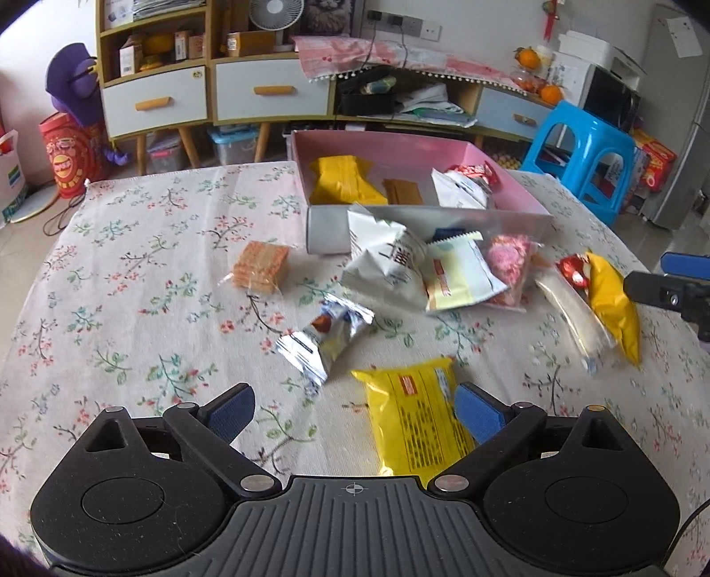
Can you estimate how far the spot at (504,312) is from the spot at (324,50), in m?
Estimated: 1.01 m.
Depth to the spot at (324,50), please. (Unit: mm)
810 mm.
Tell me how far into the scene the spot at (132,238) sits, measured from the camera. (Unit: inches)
About 11 in.
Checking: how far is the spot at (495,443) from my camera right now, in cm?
Looks like 7 cm.
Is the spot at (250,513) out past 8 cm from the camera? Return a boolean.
False
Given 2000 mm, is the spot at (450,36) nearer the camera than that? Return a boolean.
True
